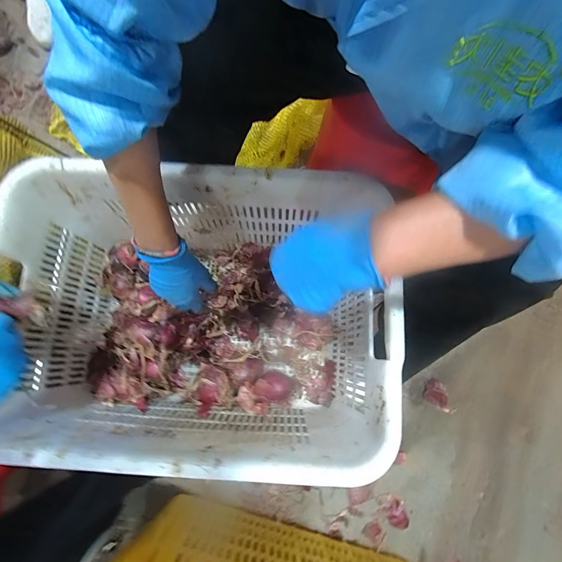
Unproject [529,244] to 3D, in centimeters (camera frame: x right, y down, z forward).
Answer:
(17.6, -2.5, 21.5)

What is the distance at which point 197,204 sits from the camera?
0.544 m

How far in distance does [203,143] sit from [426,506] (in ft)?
2.719

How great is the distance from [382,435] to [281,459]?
0.447 feet

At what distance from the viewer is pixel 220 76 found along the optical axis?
1.488 ft

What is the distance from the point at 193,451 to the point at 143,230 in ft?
0.970

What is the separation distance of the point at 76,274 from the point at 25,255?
0.117 m

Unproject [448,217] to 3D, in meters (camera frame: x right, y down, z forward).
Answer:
(0.122, -0.046, 0.222)

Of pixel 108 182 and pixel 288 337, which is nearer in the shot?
pixel 108 182

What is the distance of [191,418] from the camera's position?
55.2 centimetres

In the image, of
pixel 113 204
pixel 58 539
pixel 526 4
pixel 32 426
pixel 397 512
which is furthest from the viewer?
pixel 397 512

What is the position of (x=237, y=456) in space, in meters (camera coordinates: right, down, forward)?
(-0.058, 0.234, 0.383)

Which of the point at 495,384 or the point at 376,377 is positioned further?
the point at 495,384

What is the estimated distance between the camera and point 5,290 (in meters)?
0.347

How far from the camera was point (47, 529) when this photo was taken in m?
0.342

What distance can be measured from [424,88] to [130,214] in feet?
1.037

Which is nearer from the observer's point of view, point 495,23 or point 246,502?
point 495,23

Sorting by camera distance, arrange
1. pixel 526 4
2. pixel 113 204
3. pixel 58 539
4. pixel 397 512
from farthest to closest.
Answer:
pixel 397 512 > pixel 113 204 > pixel 58 539 > pixel 526 4

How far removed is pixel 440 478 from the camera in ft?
2.062

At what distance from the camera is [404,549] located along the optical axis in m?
0.588

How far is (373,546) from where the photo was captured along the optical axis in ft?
1.930

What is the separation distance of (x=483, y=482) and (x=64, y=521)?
2.561ft

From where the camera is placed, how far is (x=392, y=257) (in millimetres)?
232
